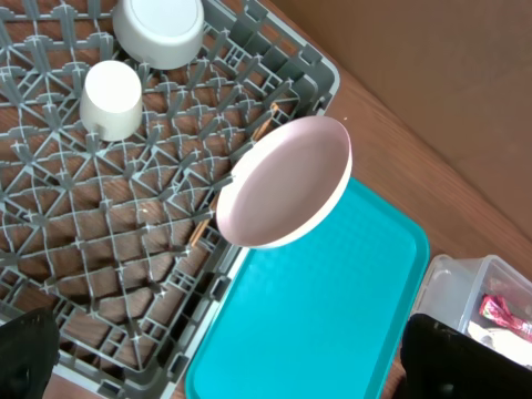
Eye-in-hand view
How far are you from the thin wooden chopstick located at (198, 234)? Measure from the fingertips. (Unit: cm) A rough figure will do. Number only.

40

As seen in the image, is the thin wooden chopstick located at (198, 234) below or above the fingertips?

above

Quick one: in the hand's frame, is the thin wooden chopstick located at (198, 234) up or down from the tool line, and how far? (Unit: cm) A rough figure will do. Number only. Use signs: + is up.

-19

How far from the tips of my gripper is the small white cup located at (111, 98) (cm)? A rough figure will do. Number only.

34

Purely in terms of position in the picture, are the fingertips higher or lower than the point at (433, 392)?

higher

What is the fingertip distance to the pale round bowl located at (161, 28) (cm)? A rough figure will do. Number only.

42

